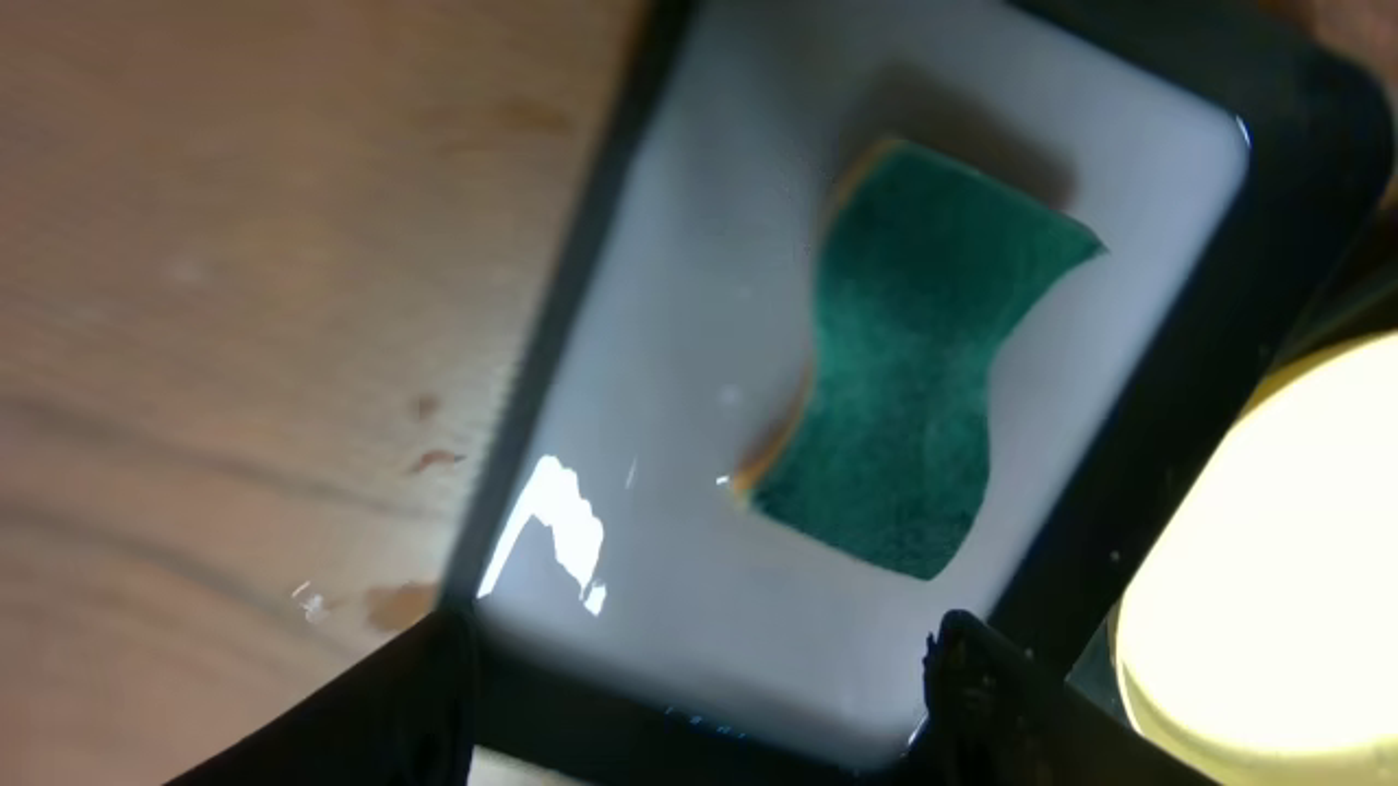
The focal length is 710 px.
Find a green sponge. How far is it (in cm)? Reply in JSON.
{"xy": [944, 254], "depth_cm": 18.8}
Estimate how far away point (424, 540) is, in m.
0.24
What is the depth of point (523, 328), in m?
0.22
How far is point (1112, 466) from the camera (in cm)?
23.2
